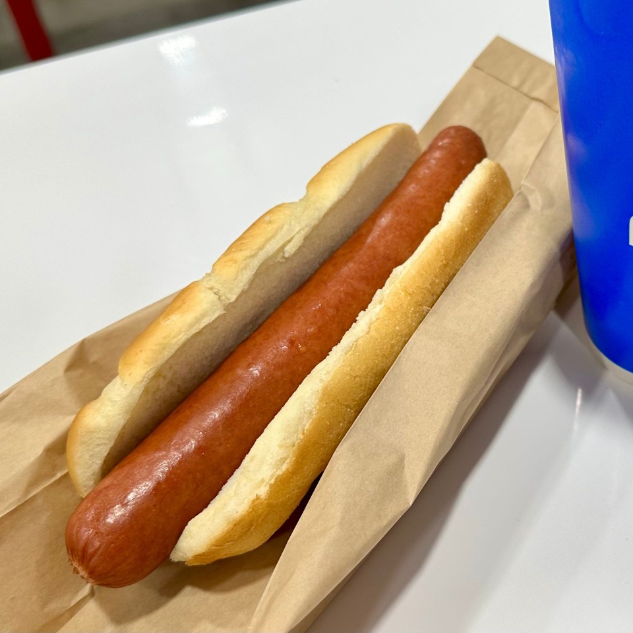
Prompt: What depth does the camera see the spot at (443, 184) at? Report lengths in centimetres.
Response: 36.2 centimeters.

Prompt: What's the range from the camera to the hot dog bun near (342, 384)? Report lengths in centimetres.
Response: 31.9 centimeters.

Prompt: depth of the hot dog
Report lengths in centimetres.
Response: 31.9 centimeters.

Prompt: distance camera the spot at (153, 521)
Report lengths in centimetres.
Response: 29.2 centimeters.

